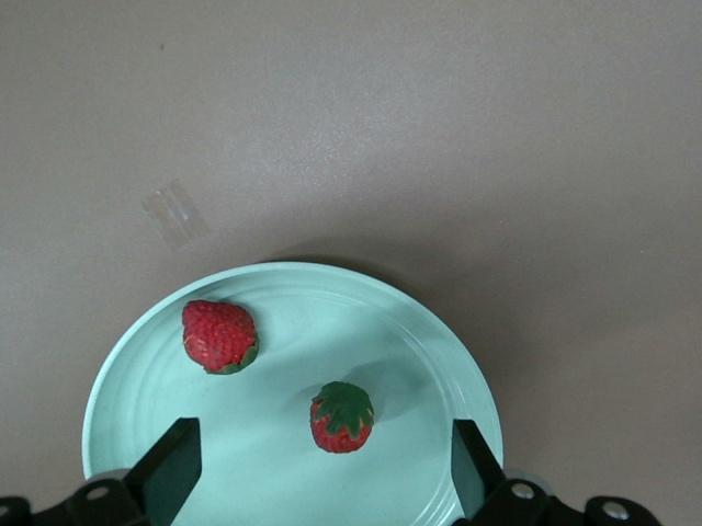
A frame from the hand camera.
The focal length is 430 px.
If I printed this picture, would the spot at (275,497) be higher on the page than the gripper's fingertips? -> no
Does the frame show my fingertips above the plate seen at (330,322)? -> no
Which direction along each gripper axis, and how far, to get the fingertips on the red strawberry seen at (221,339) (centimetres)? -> 4.7 cm left / 3.0 cm up / 2.1 cm forward
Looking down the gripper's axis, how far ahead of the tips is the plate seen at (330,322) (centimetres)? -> ~4.7 cm
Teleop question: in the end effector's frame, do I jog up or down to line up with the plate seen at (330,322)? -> up
